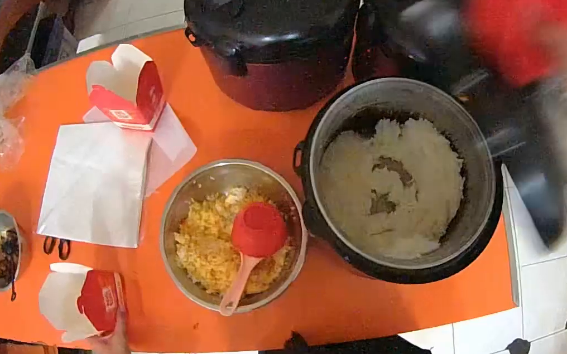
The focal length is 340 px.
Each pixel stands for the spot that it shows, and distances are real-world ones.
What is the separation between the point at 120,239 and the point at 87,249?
0.261ft

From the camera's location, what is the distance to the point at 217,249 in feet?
1.770

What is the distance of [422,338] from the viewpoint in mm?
1275

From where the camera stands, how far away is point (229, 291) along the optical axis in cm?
50.1

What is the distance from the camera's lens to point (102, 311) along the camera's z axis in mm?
456

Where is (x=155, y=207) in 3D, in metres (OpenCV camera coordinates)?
(-0.236, 0.051, 0.597)

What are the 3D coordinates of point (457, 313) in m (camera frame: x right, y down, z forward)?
(0.314, 0.245, 0.529)

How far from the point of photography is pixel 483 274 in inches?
20.77

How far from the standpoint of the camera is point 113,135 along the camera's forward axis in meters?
0.635

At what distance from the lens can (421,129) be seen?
49.9cm

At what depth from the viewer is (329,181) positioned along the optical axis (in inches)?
18.81

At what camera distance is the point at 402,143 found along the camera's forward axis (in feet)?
1.654

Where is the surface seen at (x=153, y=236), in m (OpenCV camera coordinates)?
(-0.237, 0.102, 0.585)
